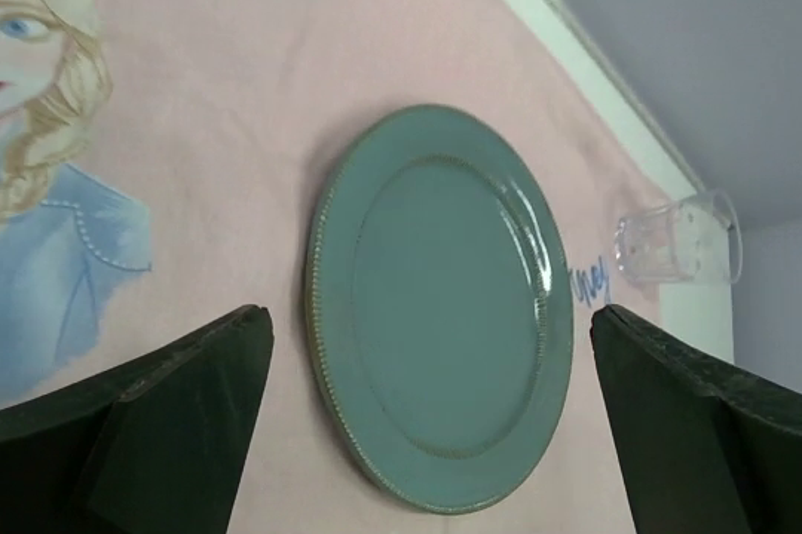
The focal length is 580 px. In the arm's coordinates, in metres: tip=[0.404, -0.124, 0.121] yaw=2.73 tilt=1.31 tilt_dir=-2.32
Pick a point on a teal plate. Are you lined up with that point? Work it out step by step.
Teal plate: at (440, 309)
Where the gripper would land if lowered straight down: (211, 348)
Gap right in the picture ≈ 0.125 m
Gap up in the picture ≈ 0.029 m
Picture right, in the arm's axes = (cos(yaw), sin(yaw)) = (cos(2.73), sin(2.73)) = (-0.916, 0.400)
Picture up, in the arm's axes = (-sin(yaw), cos(yaw)) = (-0.400, -0.916)
Move = gap right × picture right + gap up × picture up = 0.125 × (-0.916, 0.400) + 0.029 × (-0.400, -0.916) = (-0.126, 0.023) m
New position = tip + move = (0.404, -0.124) + (-0.126, 0.023) = (0.278, -0.101) m
Length of the move = √((-0.126)² + 0.023²) = 0.128 m
Lined up (within 0.02 m)? 0.128 ≥ 0.02, so no
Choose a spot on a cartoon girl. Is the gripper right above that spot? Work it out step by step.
Cartoon girl: at (60, 239)
Where the gripper would land if lowered straight down: (211, 348)
Gap right in the picture ≈ -0.055 m
Gap up in the picture ≈ 0.031 m
Picture right, in the arm's axes = (cos(yaw), sin(yaw)) = (cos(2.73), sin(2.73)) = (-0.916, 0.400)
Picture up, in the arm's axes = (-sin(yaw), cos(yaw)) = (-0.400, -0.916)
Move = gap right × picture right + gap up × picture up = -0.055 × (-0.916, 0.400) + 0.031 × (-0.400, -0.916) = (0.038, -0.050) m
New position = tip + move = (0.404, -0.124) + (0.038, -0.050) = (0.442, -0.174) m
Length of the move = √(0.038² + (-0.050)²) = 0.063 m
Lined up (within 0.02 m)? 0.063 ≥ 0.02, so no
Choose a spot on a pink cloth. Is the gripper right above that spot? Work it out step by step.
Pink cloth: at (354, 17)
Where the gripper would land if lowered straight down: (211, 348)
Gap right in the picture ≈ 0.058 m
Gap up in the picture ≈ 0.176 m
Picture right, in the arm's axes = (cos(yaw), sin(yaw)) = (cos(2.73), sin(2.73)) = (-0.916, 0.400)
Picture up, in the arm's axes = (-sin(yaw), cos(yaw)) = (-0.400, -0.916)
Move = gap right × picture right + gap up × picture up = 0.058 × (-0.916, 0.400) + 0.176 × (-0.400, -0.916) = (-0.124, -0.138) m
New position = tip + move = (0.404, -0.124) + (-0.124, -0.138) = (0.280, -0.262) m
Length of the move = √((-0.124)² + (-0.138)²) = 0.186 m
Lined up (within 0.02 m)? 0.186 ≥ 0.02, so no
